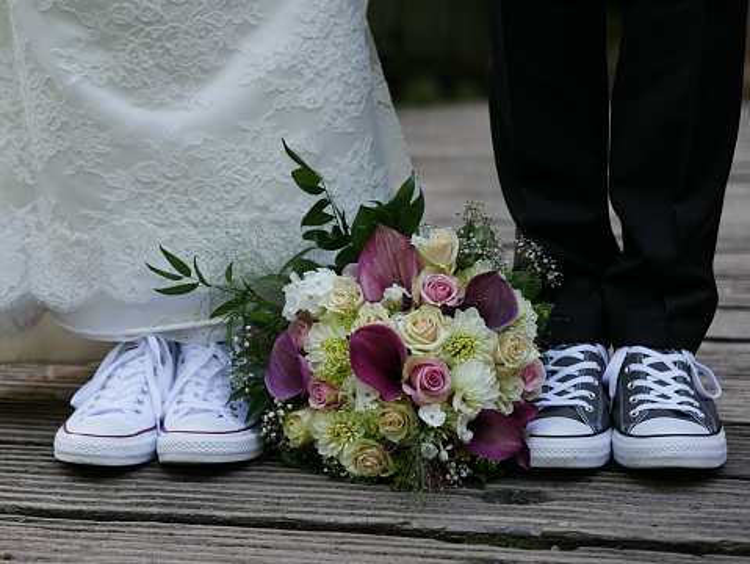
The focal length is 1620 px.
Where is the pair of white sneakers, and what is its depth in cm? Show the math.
Position in the image: (158, 409)
Edges: (68, 419), (246, 403)
Size in pixels = sqrt((246 - 68)^2 + (419 - 403)^2) = 179 px
Physical size: about 17.5 cm
Distance from the camera = focal length * physical size / size in pixels = 1620 * 17.5 / 179 = 158.4 cm
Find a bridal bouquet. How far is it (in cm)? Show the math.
Position in the image: (390, 342)
Edges: (165, 292), (544, 376)
Size in pixels = sqrt((544 - 165)^2 + (376 - 292)^2) = 388 px
Physical size: about 36.5 cm
Distance from the camera = focal length * physical size / size in pixels = 1620 * 36.5 / 388 = 152.4 cm
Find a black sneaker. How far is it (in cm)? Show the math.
Position in the image: (664, 411)
Edges: (623, 348), (700, 467)
Size in pixels = sqrt((700 - 623)^2 + (467 - 348)^2) = 142 px
Physical size: about 13.4 cm
Distance from the camera = focal length * physical size / size in pixels = 1620 * 13.4 / 142 = 152.9 cm
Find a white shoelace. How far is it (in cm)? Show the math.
Position in the image: (663, 379)
Edges: (608, 368), (721, 392)
Size in pixels = sqrt((721 - 608)^2 + (392 - 368)^2) = 116 px
Physical size: about 11.0 cm
Distance from the camera = focal length * physical size / size in pixels = 1620 * 11.0 / 116 = 153.6 cm
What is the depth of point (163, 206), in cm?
162.4
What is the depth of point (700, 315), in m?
1.600
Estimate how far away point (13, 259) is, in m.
1.675
